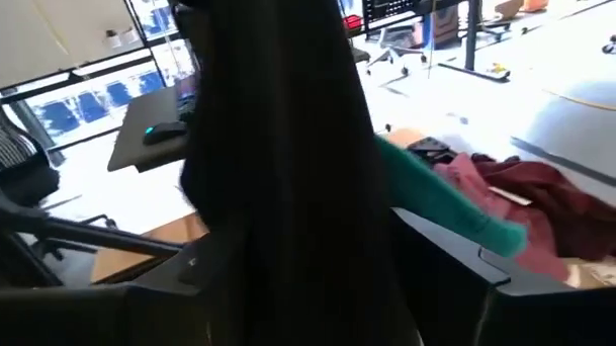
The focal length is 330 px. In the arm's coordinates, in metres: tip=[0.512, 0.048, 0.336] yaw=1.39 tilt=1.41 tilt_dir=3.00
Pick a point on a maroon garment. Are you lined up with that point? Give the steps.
Maroon garment: pixel (538, 259)
Going straight down, the gripper lands at: (330, 219)
Gap right in the image ≈ 0.213 m
Gap up in the image ≈ 0.185 m (measured parallel to the ground, though from here the point appears below the landing spot)
Image right, in the arm's axes = (cos(yaw), sin(yaw)) = (cos(1.39), sin(1.39)) = (0.180, 0.984)
Image up, in the arm's axes = (-sin(yaw), cos(yaw)) = (-0.984, 0.180)
Move = gap right × image right + gap up × image up = 0.213 × (0.180, 0.984) + 0.185 × (-0.984, 0.180) = (-0.144, 0.243) m
New position = tip + move = (0.512, 0.048) + (-0.144, 0.243) = (0.368, 0.291) m
Distance to move = √((-0.144)² + 0.243²) = 0.282 m
Lined up (within 0.02 m)? 0.282 ≥ 0.02, so no
